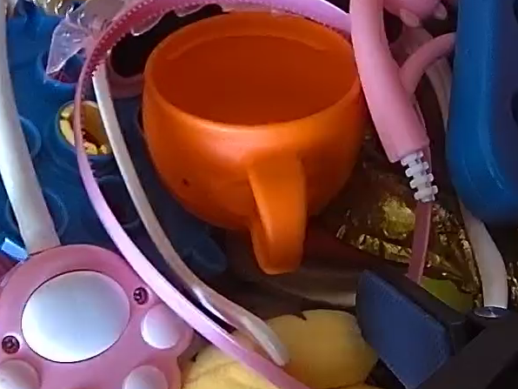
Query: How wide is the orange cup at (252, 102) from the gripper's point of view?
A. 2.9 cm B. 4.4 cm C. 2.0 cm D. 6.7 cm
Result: D. 6.7 cm
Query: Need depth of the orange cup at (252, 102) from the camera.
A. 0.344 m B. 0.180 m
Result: B. 0.180 m
